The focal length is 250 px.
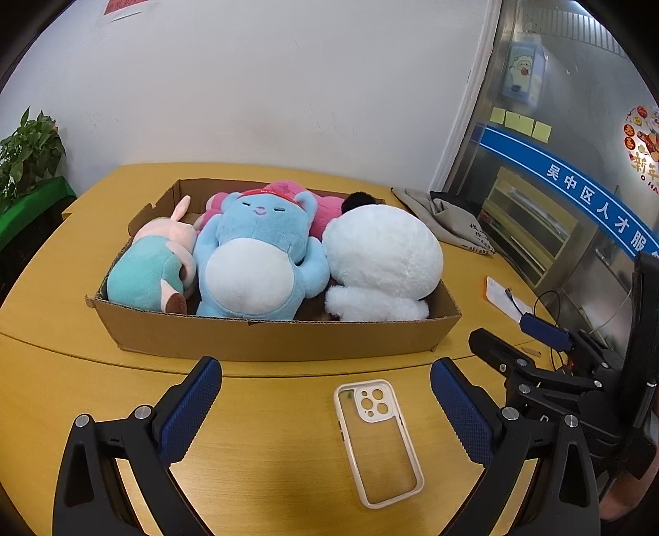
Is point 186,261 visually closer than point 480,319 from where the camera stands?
Yes

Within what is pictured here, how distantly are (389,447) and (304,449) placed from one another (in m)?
0.09

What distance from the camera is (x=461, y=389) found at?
0.08 meters

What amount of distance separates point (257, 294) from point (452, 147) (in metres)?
1.08

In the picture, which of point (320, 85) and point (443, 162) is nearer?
point (320, 85)

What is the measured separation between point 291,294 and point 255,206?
4.23 inches

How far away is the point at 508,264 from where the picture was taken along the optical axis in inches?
30.03

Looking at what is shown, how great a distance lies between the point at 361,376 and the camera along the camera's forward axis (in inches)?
11.78

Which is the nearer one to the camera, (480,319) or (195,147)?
(480,319)

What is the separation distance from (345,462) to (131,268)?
0.965 ft

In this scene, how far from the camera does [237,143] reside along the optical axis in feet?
2.44

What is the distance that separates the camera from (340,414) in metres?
0.25

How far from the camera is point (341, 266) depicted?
30.0 centimetres

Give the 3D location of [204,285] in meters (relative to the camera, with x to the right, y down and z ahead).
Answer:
(-0.132, 0.002, 0.250)

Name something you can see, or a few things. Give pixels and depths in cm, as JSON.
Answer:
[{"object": "plush toys", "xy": [255, 256], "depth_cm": 24.7}, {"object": "cardboard box", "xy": [272, 338], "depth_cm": 24.9}, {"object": "table", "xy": [268, 412], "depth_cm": 23.6}]

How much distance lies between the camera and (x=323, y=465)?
20.3cm

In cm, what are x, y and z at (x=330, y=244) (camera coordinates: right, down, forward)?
(0.4, -4.8, 30.8)

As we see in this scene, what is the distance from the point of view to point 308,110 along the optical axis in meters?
0.72
